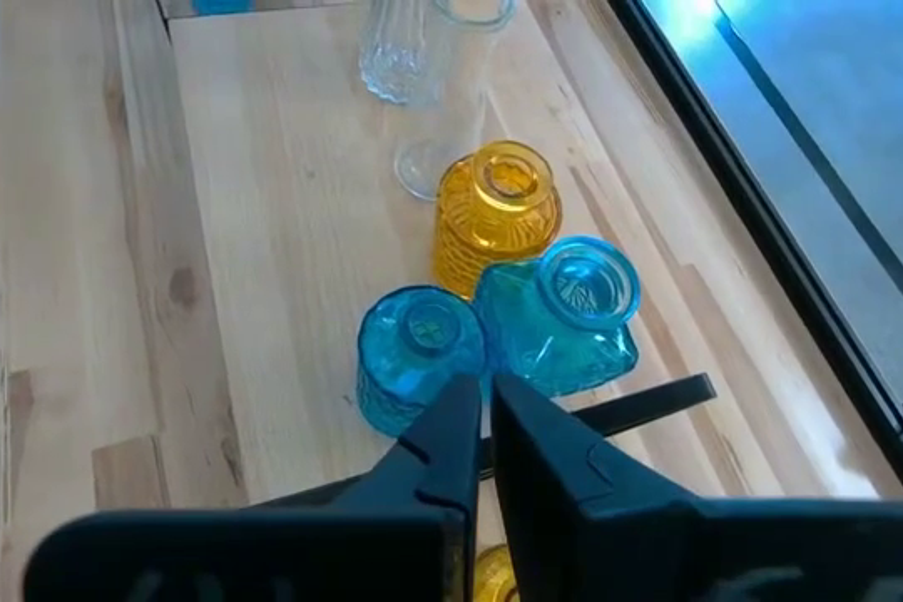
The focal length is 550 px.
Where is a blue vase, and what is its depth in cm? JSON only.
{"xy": [554, 300], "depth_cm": 24.0}
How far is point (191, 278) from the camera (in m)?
0.393
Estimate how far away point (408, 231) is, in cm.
38.5
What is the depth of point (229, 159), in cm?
38.7
